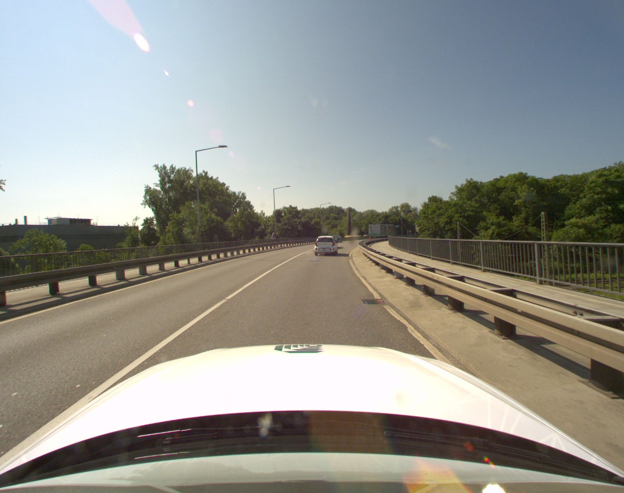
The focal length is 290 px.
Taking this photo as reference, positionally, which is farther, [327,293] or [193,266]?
[193,266]

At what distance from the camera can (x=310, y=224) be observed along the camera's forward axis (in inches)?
2655

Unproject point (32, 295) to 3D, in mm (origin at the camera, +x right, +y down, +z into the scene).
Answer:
(-7164, 1231, 7049)

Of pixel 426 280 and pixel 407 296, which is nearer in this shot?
pixel 426 280

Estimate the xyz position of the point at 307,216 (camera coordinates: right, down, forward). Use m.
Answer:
(-1.35, -7.27, 70.35)

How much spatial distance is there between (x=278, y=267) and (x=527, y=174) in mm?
92076

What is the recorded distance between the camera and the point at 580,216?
71177 millimetres

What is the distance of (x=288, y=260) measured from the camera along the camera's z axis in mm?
17824

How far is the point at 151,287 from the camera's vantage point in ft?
28.1

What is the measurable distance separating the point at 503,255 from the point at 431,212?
7597 centimetres

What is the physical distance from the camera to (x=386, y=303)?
6.54 m

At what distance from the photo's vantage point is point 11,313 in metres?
5.47

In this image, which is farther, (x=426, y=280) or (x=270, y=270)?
(x=270, y=270)

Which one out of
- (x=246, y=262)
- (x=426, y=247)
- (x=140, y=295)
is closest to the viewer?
(x=140, y=295)

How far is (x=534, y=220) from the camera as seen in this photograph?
250ft

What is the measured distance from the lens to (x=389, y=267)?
355 inches

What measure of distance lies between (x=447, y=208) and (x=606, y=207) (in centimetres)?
3003

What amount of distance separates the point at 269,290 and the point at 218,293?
1373 mm

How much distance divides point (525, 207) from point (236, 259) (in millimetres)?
83159

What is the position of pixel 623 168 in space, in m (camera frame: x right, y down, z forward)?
(75.39, -18.97, 75.13)

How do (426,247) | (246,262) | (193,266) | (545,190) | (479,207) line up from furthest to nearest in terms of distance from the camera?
(545,190), (479,207), (246,262), (426,247), (193,266)

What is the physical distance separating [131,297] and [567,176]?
100456 mm

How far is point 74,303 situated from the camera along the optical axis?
21.5ft
